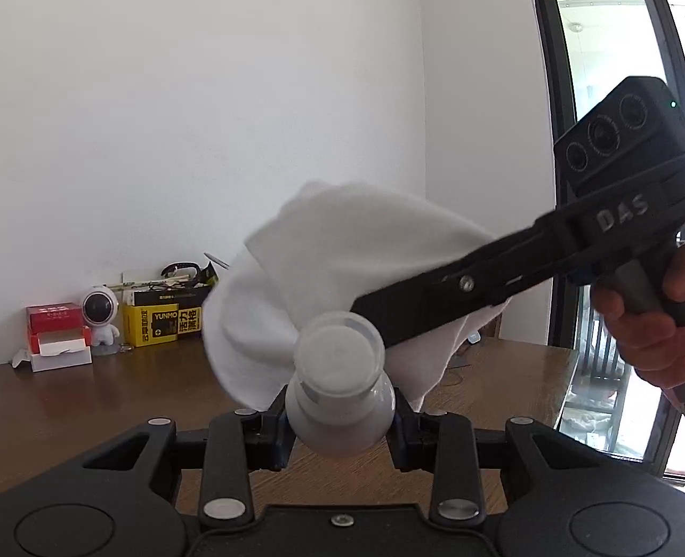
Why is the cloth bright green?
It isn't green; it's white.
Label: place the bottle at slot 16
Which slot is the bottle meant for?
Slot 16
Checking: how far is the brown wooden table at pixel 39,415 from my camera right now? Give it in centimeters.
36.9 centimeters
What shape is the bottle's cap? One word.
Round
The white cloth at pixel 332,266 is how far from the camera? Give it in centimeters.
13.0 centimeters
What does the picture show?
A black gripper holds a small white bottle above a brown table while another hand-held gripper holds a white cloth behind it, with some boxes and a small figurine in the background.
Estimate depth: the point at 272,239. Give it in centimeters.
13.2 centimeters
